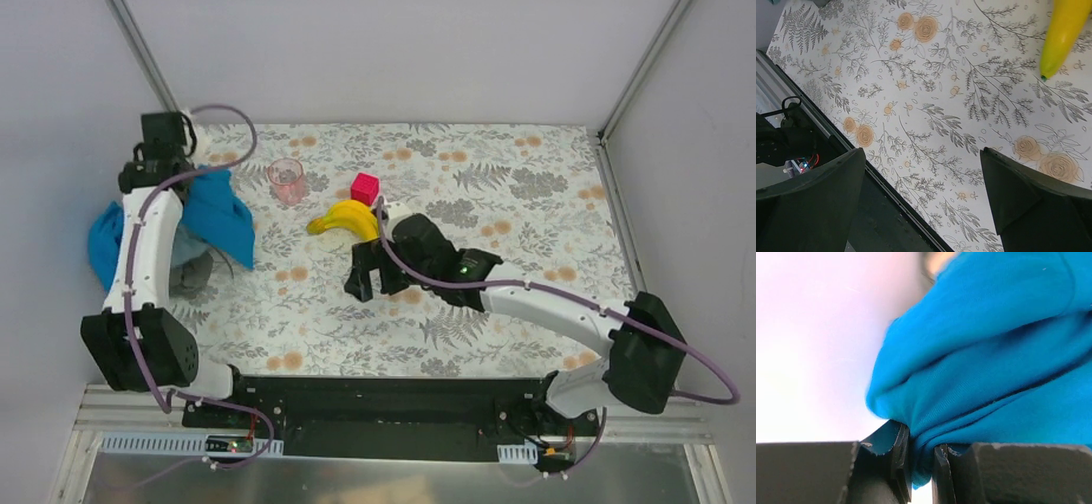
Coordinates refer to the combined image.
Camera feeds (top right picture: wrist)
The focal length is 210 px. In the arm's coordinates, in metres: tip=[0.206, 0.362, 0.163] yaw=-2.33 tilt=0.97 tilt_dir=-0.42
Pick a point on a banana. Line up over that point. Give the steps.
Banana: pixel (1063, 31)
Going straight down, the gripper lands at: (969, 142)
Offset right in the picture ≈ 0.099 m
Offset up in the picture ≈ 0.104 m
Picture right, in the arm's axes = (cos(yaw), sin(yaw)) = (cos(-2.33), sin(-2.33)) = (-0.688, -0.725)
Picture up, in the arm's axes = (-sin(yaw), cos(yaw)) = (0.725, -0.688)
Move = offset right × picture right + offset up × picture up = 0.099 × (-0.688, -0.725) + 0.104 × (0.725, -0.688) = (0.007, -0.143) m
Target = tip + move = (0.206, 0.362) + (0.007, -0.143) = (0.213, 0.219) m
Length of the move = √(0.007² + (-0.143)²) = 0.143 m
Lined up before the move (within 0.02 m)? 0.143 ≥ 0.02, so no
